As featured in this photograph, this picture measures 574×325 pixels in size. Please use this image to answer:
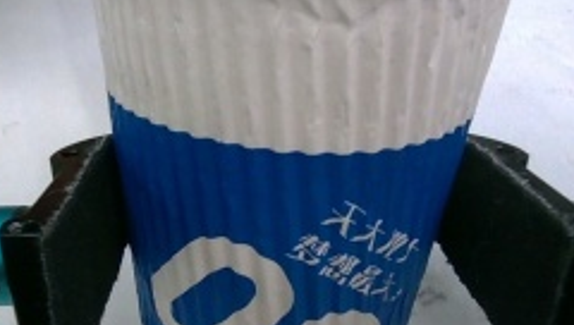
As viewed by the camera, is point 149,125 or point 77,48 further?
point 77,48

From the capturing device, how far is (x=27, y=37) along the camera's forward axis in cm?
24.6

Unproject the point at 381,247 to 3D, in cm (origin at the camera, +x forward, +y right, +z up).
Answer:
(8.2, 1.5, -1.3)

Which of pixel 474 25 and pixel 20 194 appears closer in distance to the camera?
pixel 474 25

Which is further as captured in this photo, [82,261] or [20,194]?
[20,194]

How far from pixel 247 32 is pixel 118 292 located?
0.352 ft

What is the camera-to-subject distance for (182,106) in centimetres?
7.1

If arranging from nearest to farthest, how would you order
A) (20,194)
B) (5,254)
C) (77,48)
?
(5,254), (20,194), (77,48)

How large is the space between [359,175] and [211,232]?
24mm

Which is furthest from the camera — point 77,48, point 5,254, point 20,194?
point 77,48

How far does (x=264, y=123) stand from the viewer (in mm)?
69

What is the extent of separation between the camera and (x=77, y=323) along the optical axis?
0.251 ft

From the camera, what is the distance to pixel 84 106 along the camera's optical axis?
0.687 feet

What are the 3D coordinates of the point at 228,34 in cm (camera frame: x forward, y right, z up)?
(6.5, -0.7, 1.6)

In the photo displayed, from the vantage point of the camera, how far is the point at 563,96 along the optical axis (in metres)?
0.23

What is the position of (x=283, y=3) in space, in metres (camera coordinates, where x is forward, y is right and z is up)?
(0.063, -0.001, 0.019)

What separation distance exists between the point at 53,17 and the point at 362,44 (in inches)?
9.51

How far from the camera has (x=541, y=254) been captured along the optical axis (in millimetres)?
80

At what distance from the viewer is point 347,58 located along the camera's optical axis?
6.6 cm

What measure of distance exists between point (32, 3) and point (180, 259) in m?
0.24

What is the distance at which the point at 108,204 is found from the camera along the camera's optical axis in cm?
9.2

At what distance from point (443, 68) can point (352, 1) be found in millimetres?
18
